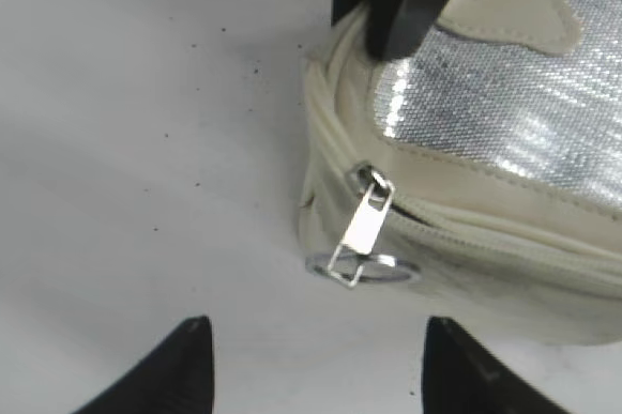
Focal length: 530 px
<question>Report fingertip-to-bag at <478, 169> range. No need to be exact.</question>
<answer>0.07 m</answer>
